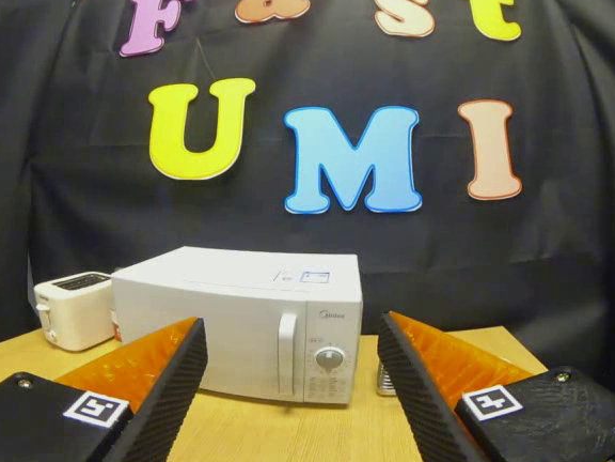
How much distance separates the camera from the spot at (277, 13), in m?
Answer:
About 0.817 meters.
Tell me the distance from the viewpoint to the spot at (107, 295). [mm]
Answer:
About 670 millimeters.
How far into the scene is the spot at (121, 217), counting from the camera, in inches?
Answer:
About 35.5 inches.
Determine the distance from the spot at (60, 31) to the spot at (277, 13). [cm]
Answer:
About 94.0 centimeters.
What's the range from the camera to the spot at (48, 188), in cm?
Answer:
About 92.4 centimeters.
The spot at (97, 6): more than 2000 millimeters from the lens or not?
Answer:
No.
